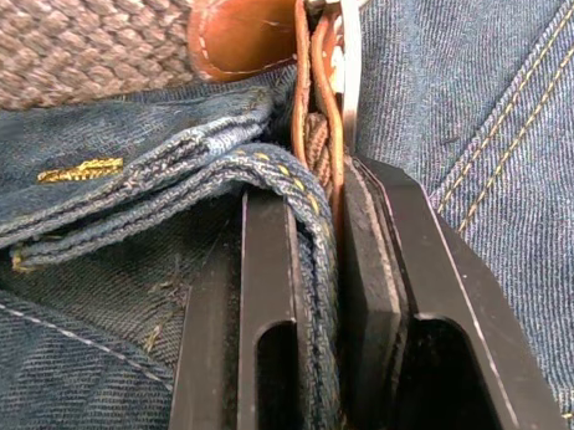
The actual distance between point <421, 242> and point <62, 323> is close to 6.6 centimetres.
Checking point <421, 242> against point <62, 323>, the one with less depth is point <421, 242>.
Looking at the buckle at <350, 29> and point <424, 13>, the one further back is point <424, 13>.
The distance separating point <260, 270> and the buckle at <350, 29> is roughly 4.3 centimetres.
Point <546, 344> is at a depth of 8.4 centimetres.
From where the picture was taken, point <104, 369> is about 8.7 centimetres away.
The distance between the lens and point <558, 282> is 8.8 centimetres.
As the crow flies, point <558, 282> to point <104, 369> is 8.2 centimetres.
